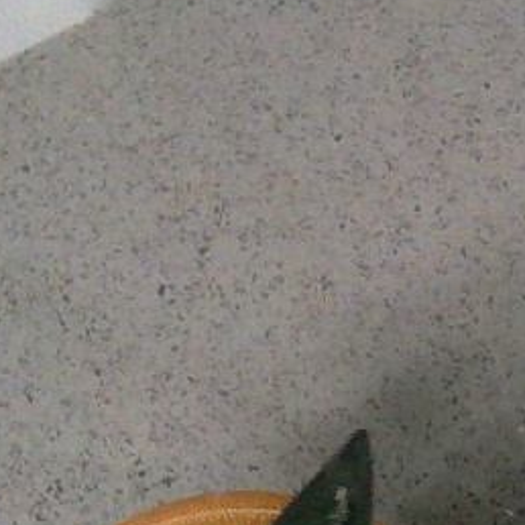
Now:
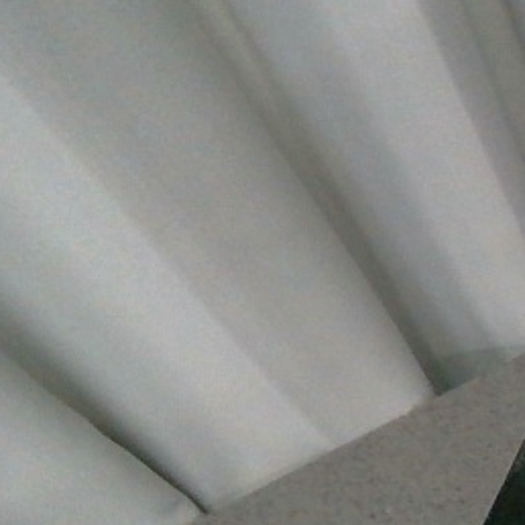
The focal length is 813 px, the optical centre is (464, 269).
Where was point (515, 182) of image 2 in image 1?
out of view
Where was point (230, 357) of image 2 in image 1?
out of view
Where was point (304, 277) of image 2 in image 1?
out of view
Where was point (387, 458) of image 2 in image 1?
[50, 85]
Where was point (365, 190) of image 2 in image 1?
out of view
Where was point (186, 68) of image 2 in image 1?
out of view
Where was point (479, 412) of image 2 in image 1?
[193, 13]
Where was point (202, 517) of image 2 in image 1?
out of view
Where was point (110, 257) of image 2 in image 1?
out of view
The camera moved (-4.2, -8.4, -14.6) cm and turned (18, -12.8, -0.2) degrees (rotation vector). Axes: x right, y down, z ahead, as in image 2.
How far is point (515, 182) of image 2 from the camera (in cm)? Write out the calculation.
Match in image 1: out of view, so can't triangulate
Estimated depth ≈ 44.9 cm
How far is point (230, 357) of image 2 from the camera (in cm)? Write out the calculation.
Match in image 1: out of view, so can't triangulate
Estimated depth ≈ 44.7 cm
